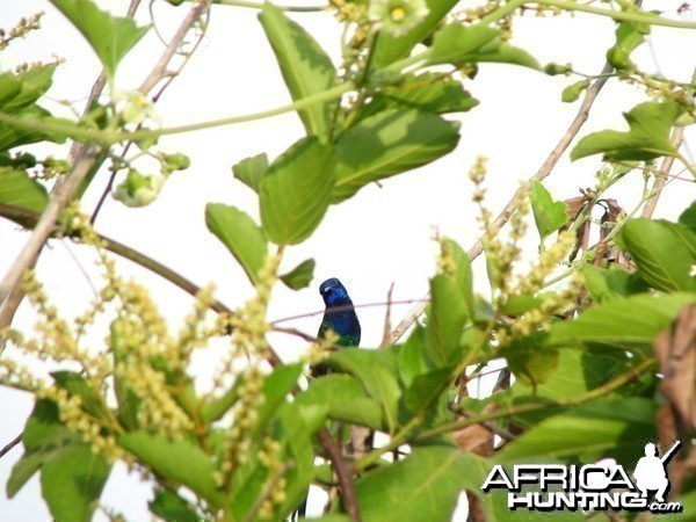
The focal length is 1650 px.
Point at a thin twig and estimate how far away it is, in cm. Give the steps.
Location: (512, 201)
Opposite edges: (393, 342), (611, 69)
Size in pixels = sqrt((611 - 393)**2 + (342 - 69)**2) = 349 px
True size ~ 27.0 cm
Depth = focal length * true size / size in pixels = 1650 * 27.0 / 349 = 127.7 cm
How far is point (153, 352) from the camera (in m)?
0.662
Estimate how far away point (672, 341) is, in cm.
66.7
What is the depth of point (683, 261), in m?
0.852
